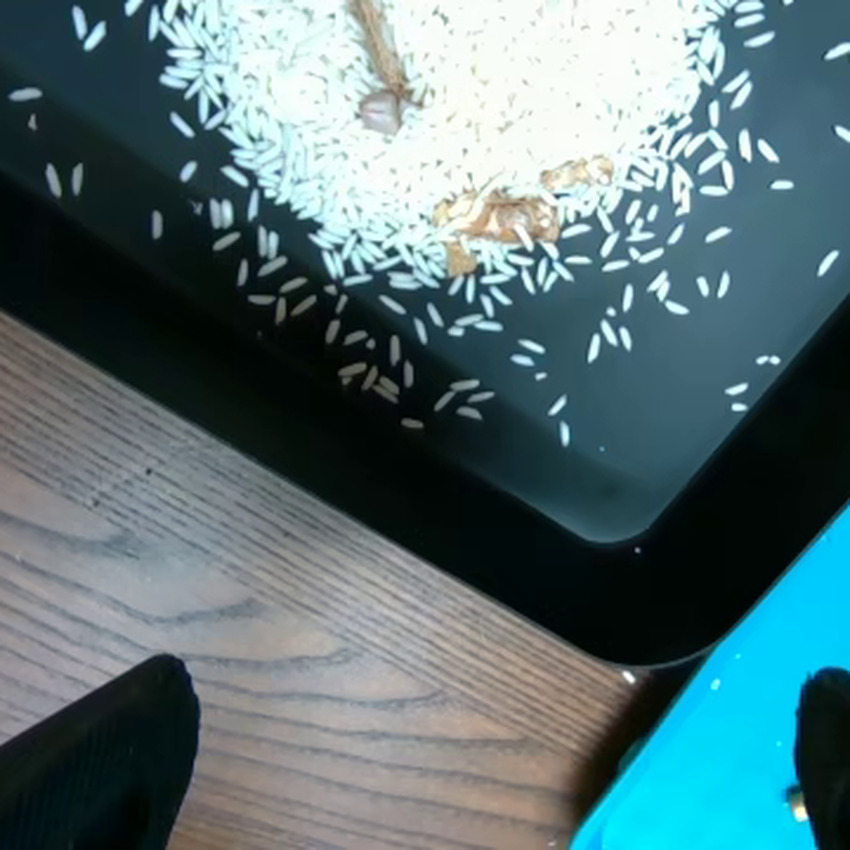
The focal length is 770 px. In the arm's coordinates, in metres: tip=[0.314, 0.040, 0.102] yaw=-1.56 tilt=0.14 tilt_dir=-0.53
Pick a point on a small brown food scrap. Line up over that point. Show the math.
Small brown food scrap: at (584, 173)
Going straight down, the gripper lands at: (468, 422)
Offset right in the image ≈ 0.028 m
Offset up in the image ≈ 0.061 m
Image right, in the arm's axes = (cos(yaw), sin(yaw)) = (cos(-1.56), sin(-1.56)) = (0.011, -1.000)
Image up, in the arm's axes = (-sin(yaw), cos(yaw)) = (1.000, 0.011)
Move = offset right * image right + offset up * image up = 0.028 * (0.011, -1.000) + 0.061 * (1.000, 0.011) = (0.061, -0.027) m
New position = tip + move = (0.314, 0.040) + (0.061, -0.027) = (0.375, 0.013) m
Length of the move = sqrt(0.061^2 + (-0.027)^2) = 0.067 m
Lined up before the move (within 0.02 m)? 0.067 >= 0.02, so no
